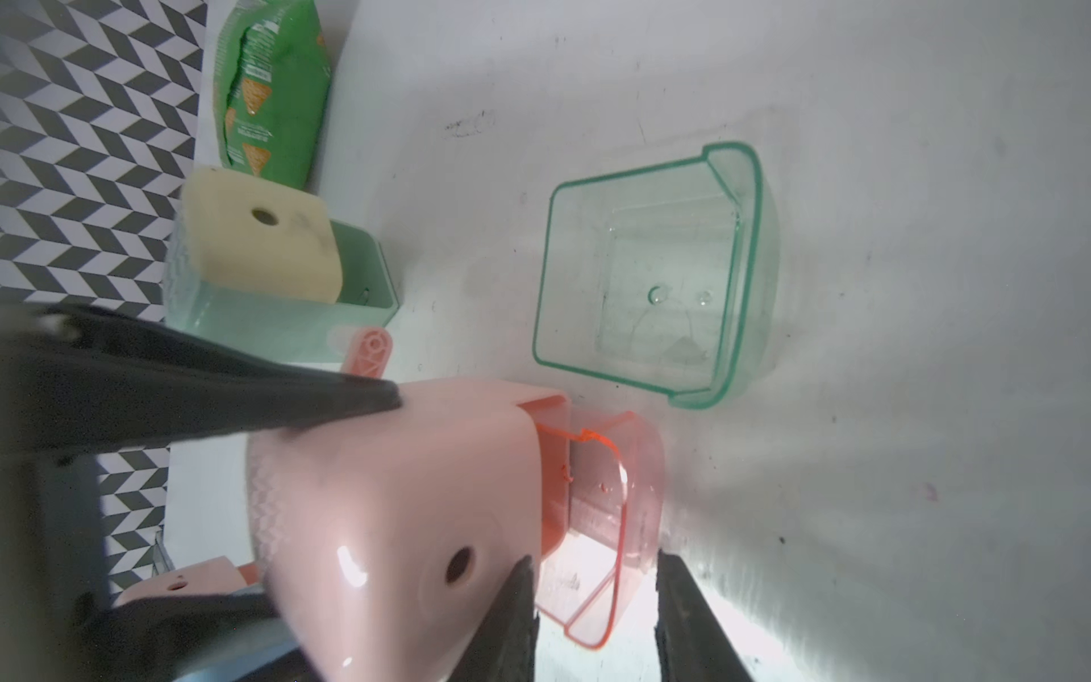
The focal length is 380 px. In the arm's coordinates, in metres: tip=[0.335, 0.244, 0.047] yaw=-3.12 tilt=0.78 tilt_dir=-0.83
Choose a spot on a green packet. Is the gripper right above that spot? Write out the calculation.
Green packet: pixel (270, 77)
Going straight down, the gripper lands at: (625, 539)
Error right in the image ≈ -0.227 m
Error up in the image ≈ 0.222 m
Image right, in the arm's axes = (cos(yaw), sin(yaw)) = (cos(-3.12), sin(-3.12)) = (-1.000, -0.022)
Image up, in the arm's axes = (-sin(yaw), cos(yaw)) = (0.022, -1.000)
Move = error right * image right + error up * image up = -0.227 * (-1.000, -0.022) + 0.222 * (0.022, -1.000) = (0.232, -0.217) m
Target = tip + move = (0.335, 0.244) + (0.232, -0.217) = (0.567, 0.027) m
Distance to move = sqrt(0.232^2 + (-0.217)^2) = 0.318 m
Lined up (within 0.02 m)? 0.318 >= 0.02, so no
